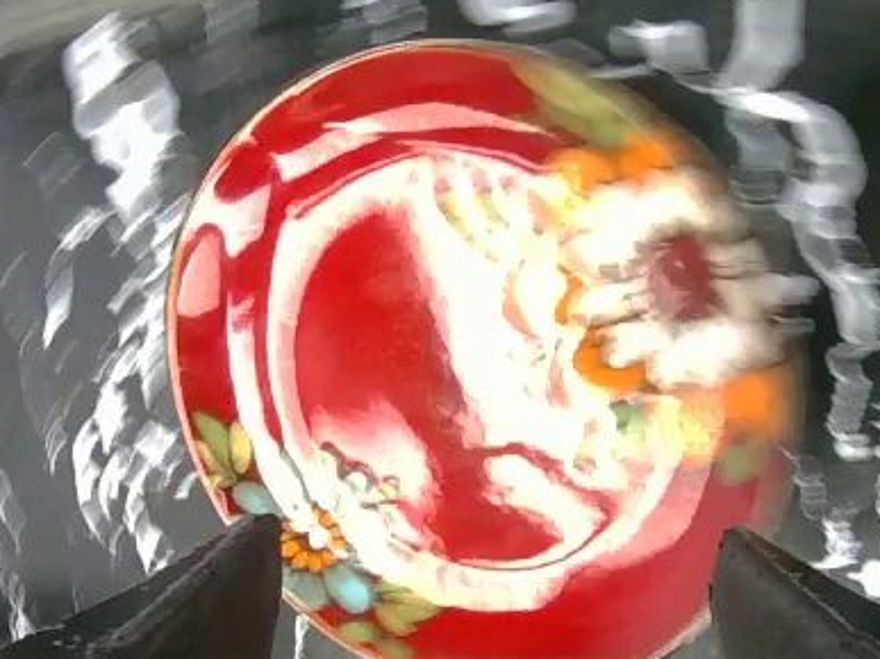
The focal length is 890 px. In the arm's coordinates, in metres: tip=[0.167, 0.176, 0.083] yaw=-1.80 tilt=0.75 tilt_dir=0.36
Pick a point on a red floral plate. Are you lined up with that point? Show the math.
Red floral plate: pixel (478, 298)
Where the gripper would land if it went straight down: (615, 454)
Gap right in the picture ≈ -0.034 m
Gap up in the picture ≈ 0.033 m
Picture right, in the arm's axes = (cos(yaw), sin(yaw)) = (cos(-1.80), sin(-1.80)) = (-0.227, -0.974)
Picture up, in the arm's axes = (-sin(yaw), cos(yaw)) = (0.974, -0.227)
Move = gap right × picture right + gap up × picture up = -0.034 × (-0.227, -0.974) + 0.033 × (0.974, -0.227) = (0.040, 0.026) m
New position = tip + move = (0.167, 0.176) + (0.040, 0.026) = (0.207, 0.202) m
Distance to move = √(0.040² + 0.026²) = 0.048 m
Lined up (within 0.02 m)? 0.048 ≥ 0.02, so no
